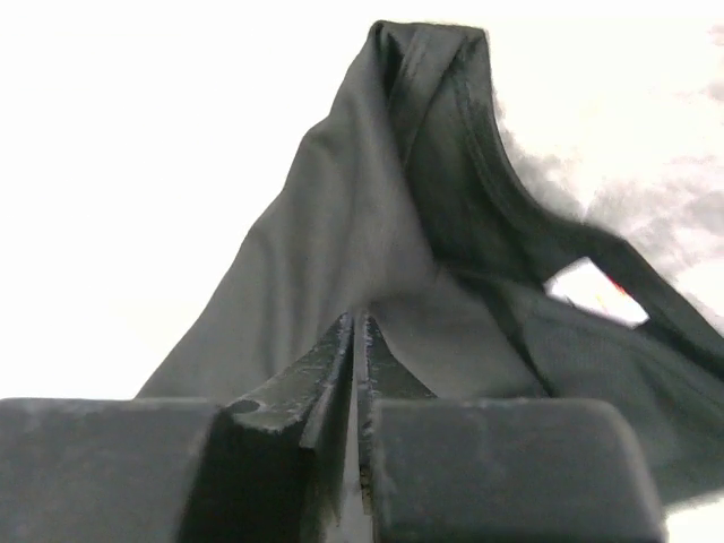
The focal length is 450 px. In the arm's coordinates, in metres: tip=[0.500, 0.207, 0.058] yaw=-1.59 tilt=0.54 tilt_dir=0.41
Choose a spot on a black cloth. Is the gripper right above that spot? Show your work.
Black cloth: at (403, 220)
Going straight down, the gripper lands at: (380, 283)
Error right in the image ≈ 0.008 m
Error up in the image ≈ 0.027 m
Image right, in the arm's axes = (cos(yaw), sin(yaw)) = (cos(-1.59), sin(-1.59)) = (-0.019, -1.000)
Image up, in the arm's axes = (-sin(yaw), cos(yaw)) = (1.000, -0.019)
Move = error right × image right + error up × image up = 0.008 × (-0.019, -1.000) + 0.027 × (1.000, -0.019) = (0.027, -0.009) m
New position = tip + move = (0.500, 0.207) + (0.027, -0.009) = (0.527, 0.198) m
Length of the move = √(0.027² + (-0.009)²) = 0.028 m
Lined up (within 0.02 m)? 0.028 ≥ 0.02, so no
